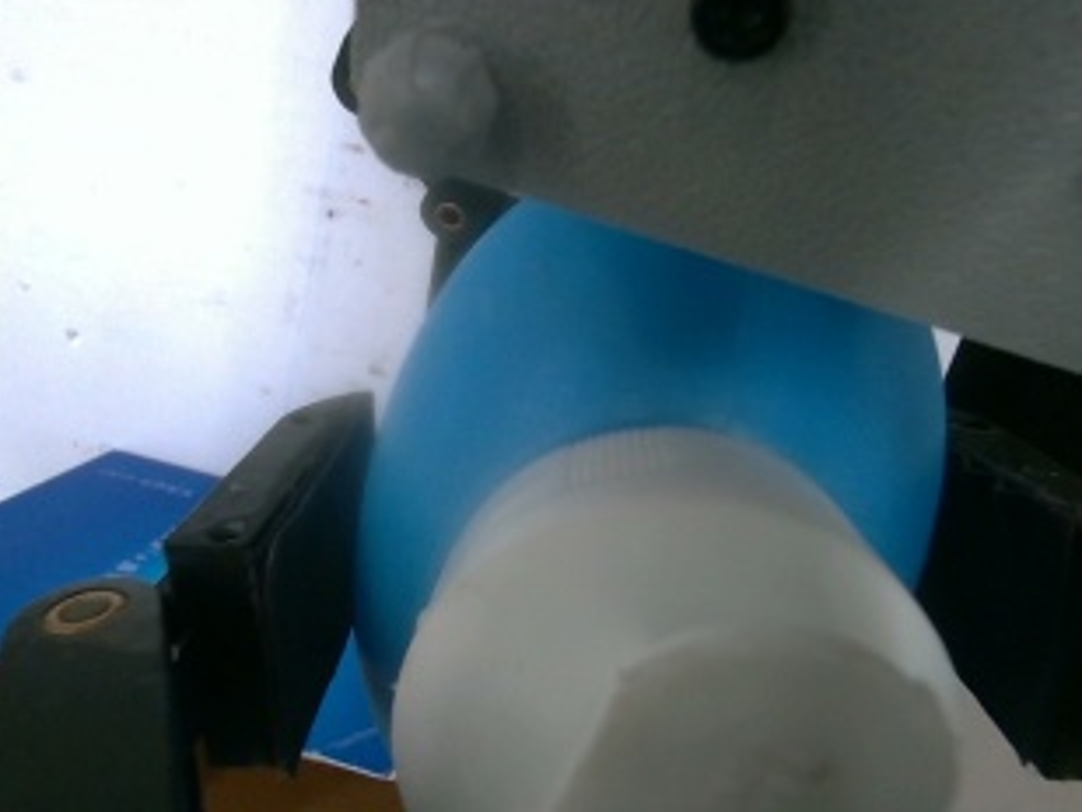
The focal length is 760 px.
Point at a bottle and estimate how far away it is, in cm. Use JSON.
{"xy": [716, 512], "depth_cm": 5.9}
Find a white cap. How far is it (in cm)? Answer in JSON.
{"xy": [677, 659], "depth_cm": 4.8}
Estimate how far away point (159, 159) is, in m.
0.352
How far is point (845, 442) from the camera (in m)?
0.079
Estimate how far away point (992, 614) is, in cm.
8.5
